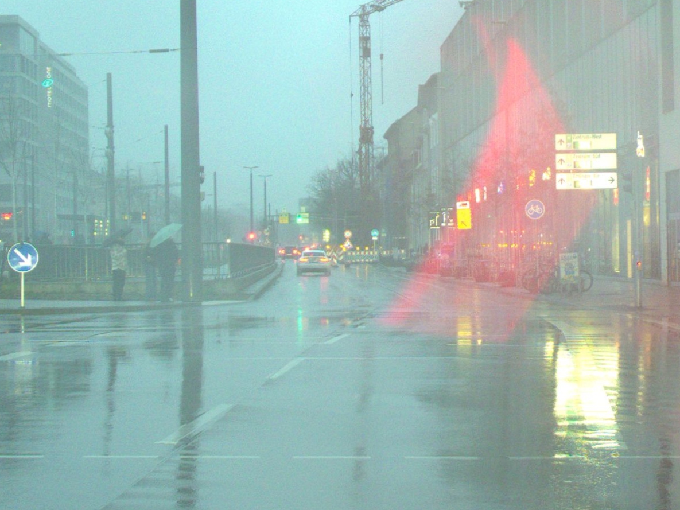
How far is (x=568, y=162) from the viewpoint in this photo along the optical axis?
56.5 meters

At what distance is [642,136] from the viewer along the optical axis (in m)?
56.3

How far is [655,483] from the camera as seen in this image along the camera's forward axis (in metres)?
56.0

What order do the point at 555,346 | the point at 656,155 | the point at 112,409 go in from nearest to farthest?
the point at 112,409, the point at 656,155, the point at 555,346

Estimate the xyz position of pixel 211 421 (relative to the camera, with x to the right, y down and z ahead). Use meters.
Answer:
(-1.01, 1.30, 15.50)

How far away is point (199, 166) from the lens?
4568 centimetres

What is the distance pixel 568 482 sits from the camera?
185 ft

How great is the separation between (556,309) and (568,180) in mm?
6767

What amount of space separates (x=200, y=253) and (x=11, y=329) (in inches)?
275

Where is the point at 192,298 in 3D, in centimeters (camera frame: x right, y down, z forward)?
(-355, 104, 4761)

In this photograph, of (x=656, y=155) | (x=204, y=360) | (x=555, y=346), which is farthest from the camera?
(x=555, y=346)

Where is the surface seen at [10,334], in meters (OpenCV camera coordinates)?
(-6.58, 1.58, 39.56)

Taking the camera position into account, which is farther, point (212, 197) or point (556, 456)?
point (556, 456)

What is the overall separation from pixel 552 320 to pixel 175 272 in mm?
13089

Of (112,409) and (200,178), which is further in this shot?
(200,178)

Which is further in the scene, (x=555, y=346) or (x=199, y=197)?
(x=555, y=346)

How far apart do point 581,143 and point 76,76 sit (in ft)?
68.3

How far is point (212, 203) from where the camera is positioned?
150 ft

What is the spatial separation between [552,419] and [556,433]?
1.41ft

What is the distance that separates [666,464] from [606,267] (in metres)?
5.90

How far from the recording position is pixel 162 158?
131 feet

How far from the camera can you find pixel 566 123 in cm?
5657

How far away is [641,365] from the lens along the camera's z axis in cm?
5643
